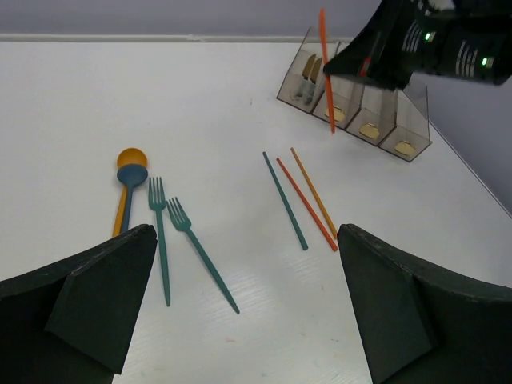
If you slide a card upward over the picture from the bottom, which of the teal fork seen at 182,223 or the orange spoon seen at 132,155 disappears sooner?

the teal fork

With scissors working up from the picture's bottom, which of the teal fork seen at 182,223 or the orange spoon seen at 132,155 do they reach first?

the teal fork

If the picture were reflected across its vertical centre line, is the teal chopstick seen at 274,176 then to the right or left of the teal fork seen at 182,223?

left

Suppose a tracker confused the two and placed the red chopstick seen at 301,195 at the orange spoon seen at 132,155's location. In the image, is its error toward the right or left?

left

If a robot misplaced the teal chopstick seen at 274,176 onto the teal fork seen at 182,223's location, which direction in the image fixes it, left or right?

right

